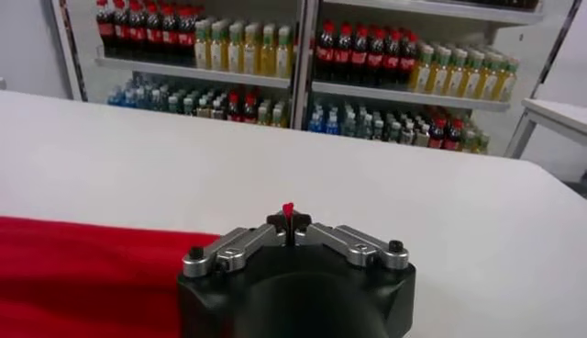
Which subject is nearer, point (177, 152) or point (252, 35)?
point (177, 152)

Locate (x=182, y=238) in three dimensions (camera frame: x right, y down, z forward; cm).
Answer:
(-11.9, 6.9, 31.6)

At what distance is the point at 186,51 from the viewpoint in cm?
135.7

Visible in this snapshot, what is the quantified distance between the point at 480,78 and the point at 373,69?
1.519 feet

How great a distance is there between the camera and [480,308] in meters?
0.28

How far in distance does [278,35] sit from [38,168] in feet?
3.71

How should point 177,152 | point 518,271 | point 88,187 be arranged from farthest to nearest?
point 177,152 > point 88,187 > point 518,271

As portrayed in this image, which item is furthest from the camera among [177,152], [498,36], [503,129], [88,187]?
[503,129]

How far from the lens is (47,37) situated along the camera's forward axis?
1.94 metres

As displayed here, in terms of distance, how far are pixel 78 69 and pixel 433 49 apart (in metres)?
1.53

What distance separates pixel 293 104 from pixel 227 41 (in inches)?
16.00

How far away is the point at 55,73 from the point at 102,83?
70.9 cm

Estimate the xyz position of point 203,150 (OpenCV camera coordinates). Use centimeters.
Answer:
(-15.5, -3.7, 50.2)

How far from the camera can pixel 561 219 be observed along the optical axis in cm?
43.3

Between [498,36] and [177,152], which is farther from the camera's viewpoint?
[498,36]

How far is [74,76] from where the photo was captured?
2051mm

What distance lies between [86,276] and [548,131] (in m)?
2.55

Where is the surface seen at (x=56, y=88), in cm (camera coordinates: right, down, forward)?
(-166.5, -57.9, 208.5)

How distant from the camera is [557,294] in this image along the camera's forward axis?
308 millimetres

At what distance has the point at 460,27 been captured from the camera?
1514 millimetres

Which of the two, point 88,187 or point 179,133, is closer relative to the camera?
point 88,187

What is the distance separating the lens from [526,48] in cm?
146.9

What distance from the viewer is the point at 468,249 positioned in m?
0.35
